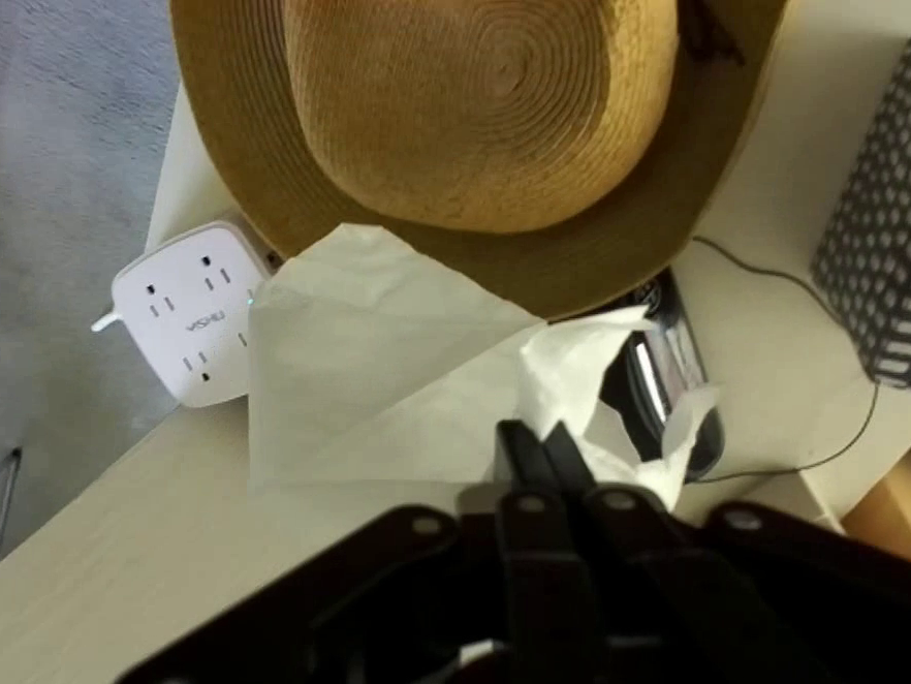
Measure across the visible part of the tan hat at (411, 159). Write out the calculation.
Real size ≈ 25.7 cm
Edge pixels: (212, 159), (729, 159)
Apparent size = 729 - 212 = 517 px
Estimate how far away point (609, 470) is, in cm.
15.7
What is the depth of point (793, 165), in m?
0.371
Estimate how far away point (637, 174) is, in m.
0.368
